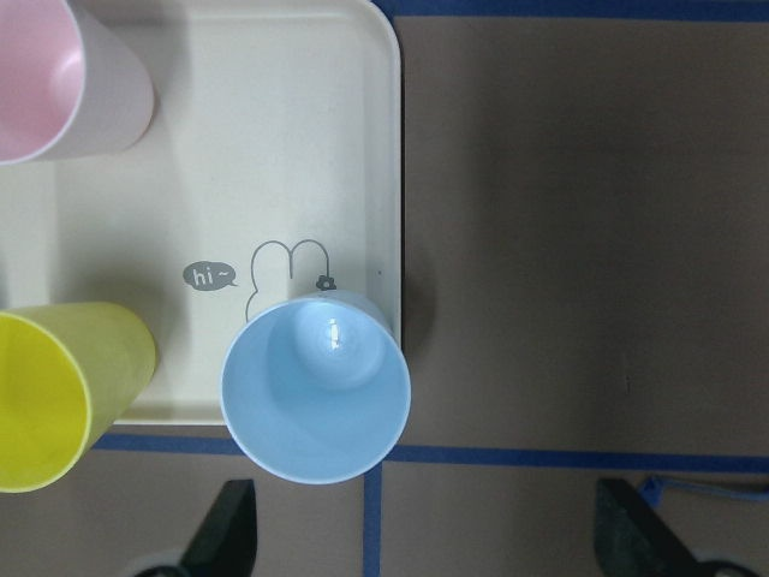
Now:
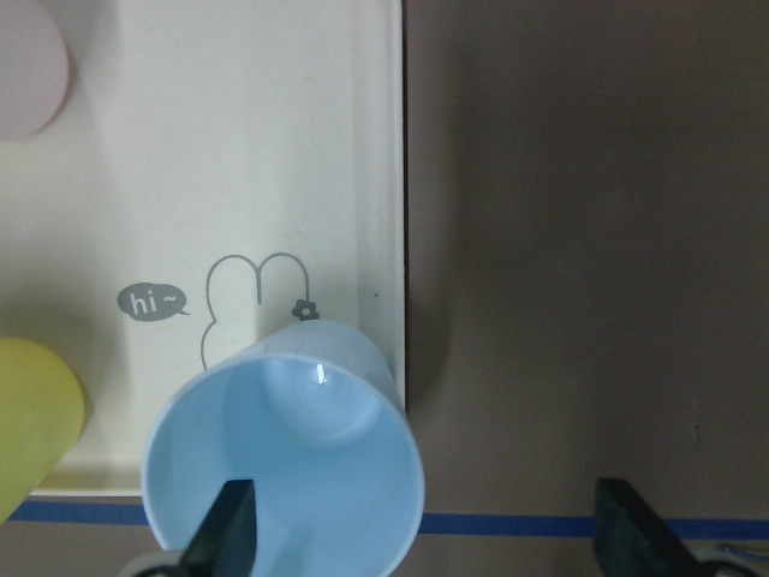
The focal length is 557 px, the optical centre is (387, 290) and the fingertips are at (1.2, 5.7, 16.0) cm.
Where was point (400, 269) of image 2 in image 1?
[398, 252]
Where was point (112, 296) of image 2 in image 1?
[179, 271]
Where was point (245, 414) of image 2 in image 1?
[282, 358]
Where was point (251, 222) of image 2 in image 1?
[286, 216]
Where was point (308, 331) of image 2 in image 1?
[328, 294]
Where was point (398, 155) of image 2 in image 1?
[397, 167]
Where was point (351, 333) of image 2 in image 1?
[361, 298]
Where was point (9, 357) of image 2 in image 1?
[106, 313]
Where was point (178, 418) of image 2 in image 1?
[241, 348]
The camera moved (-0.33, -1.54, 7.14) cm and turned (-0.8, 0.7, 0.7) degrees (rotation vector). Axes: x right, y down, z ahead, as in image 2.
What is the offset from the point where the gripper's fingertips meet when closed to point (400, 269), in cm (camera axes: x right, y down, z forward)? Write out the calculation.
Same point in image 1: (398, 252)
Lens distortion: small
With the camera's turn undone = (398, 252) rotated by (0.8, -0.7, -0.7) degrees = (391, 244)
Parallax in y = 244 - 269 = -25 px
Pixels from centre = 244 - 290 = -46 px
Depth = (focal length × move down - pixels from centre × move ahead) / parallax = (557 × (-1.54) - (-46) × 7.14) / (-25) = (-857.78 - (-328.44)) / (-25) = -529.34 / (-25) = 21.2 cm
Right of the camera = (x - centre x) × depth / focal length = (400 - 387) × 21.2 / 557 = 0.5 cm
Down from the camera = (y - centre y) × depth / focal length = (269 - 290) × 21.2 / 557 = -0.8 cm
From the fingertips = (right, down, depth) - fingertips = (0.5, -0.8, 21.2) - (1.2, 5.7, 16.0) = (-0.7, -6.5, 5.2) cm
If I closed now, would that point be between the fingertips? no
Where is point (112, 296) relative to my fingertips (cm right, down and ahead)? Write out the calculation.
Same point in image 1: (179, 271)
Lens distortion: small
With the camera's turn undone = (179, 271) rotated by (0.8, -0.7, -0.7) degrees = (171, 266)
Parallax in x = 171 - 112 = 59 px
Pixels from centre = 171 - 387 = -216 px
Depth = (focal length × move right - pixels from centre × move ahead) / parallax = (557 × (-0.33) - (-216) × 7.14) / 59 = (-183.81 - (-1542.24)) / 59 = 1358.43 / 59 = 23.0 cm
Right of the camera = (x - centre x) × depth / focal length = (112 - 387) × 23.0 / 557 = -11.4 cm
Down from the camera = (y - centre y) × depth / focal length = (296 - 290) × 23.0 / 557 = 0.2 cm
From the fingertips = (right, down, depth) - fingertips = (-11.4, 0.2, 23.0) - (1.2, 5.7, 16.0) = (-12.6, -5.5, 7.0) cm
If I closed now, would that point be between the fingertips? no
